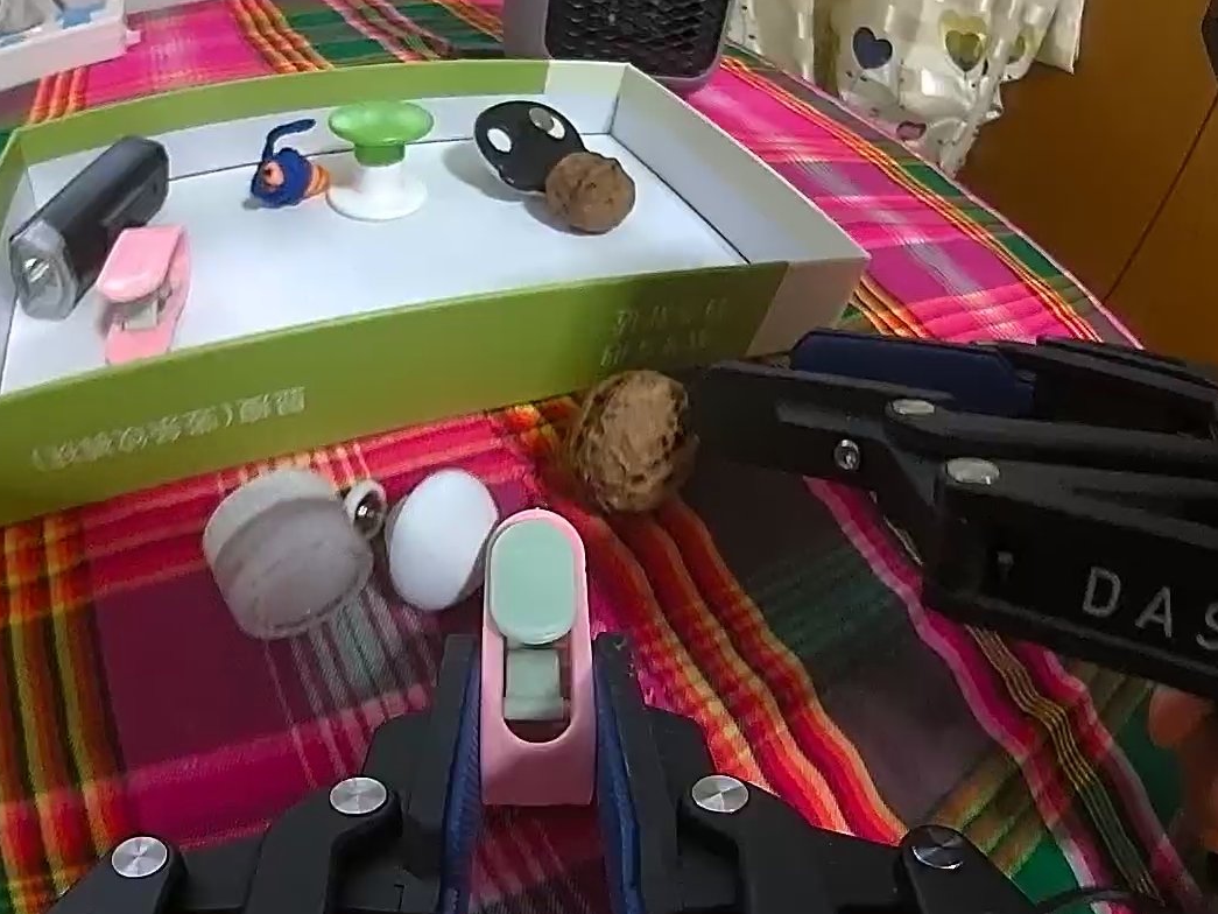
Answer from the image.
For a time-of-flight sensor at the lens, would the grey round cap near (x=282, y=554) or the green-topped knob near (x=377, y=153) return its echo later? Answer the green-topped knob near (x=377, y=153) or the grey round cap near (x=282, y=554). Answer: the green-topped knob
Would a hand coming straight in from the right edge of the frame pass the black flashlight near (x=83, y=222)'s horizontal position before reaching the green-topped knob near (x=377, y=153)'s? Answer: no
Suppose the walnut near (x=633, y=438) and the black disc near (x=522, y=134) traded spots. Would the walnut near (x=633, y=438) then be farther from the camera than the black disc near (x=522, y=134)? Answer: yes
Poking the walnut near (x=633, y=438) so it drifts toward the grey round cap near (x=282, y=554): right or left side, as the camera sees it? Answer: right
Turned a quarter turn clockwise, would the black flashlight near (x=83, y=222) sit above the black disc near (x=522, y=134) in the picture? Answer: yes
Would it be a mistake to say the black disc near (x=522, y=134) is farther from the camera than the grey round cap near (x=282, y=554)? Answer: no
